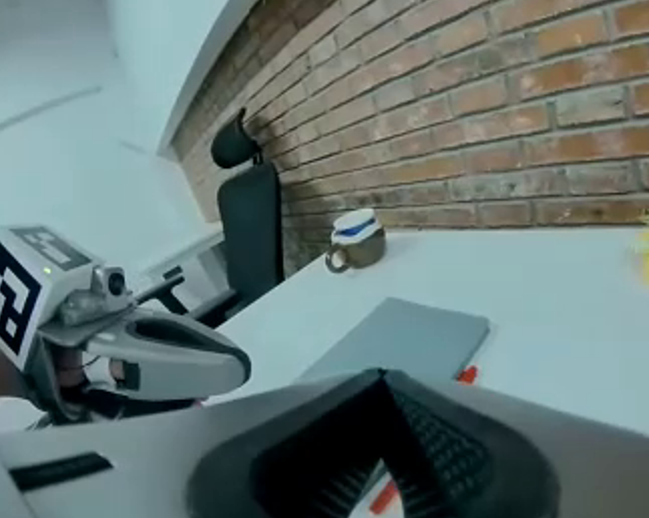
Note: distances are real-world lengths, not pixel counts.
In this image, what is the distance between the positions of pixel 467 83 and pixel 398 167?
266 mm

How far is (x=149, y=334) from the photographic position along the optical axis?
231 millimetres

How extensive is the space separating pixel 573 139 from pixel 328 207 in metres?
0.753

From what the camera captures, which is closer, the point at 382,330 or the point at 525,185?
the point at 382,330

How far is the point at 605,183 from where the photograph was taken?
0.347 m

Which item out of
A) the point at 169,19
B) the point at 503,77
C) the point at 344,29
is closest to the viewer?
the point at 503,77

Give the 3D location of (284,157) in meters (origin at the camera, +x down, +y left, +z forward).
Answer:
(-0.361, 0.152, 1.068)

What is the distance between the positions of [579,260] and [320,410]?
0.371 meters

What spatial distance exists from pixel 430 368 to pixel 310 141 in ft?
2.630

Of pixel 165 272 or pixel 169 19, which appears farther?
pixel 165 272

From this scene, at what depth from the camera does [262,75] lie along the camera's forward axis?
92.2 cm

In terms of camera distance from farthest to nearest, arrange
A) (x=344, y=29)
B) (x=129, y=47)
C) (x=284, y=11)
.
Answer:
(x=129, y=47) > (x=284, y=11) > (x=344, y=29)

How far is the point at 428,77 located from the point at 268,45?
23.02 inches

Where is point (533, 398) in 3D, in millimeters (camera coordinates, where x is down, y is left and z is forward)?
(114, -156, 192)

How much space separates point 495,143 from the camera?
470 millimetres

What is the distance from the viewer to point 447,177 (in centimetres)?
59.4

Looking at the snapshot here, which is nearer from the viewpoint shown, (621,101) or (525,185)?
(621,101)

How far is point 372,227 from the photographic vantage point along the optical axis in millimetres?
517

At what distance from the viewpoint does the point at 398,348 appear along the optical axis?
0.306 meters

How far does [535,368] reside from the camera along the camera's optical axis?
0.213 metres

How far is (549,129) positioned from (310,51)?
2.051ft

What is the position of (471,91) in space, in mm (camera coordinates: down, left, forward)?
(-302, -255, 452)

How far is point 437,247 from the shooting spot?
1.610 feet
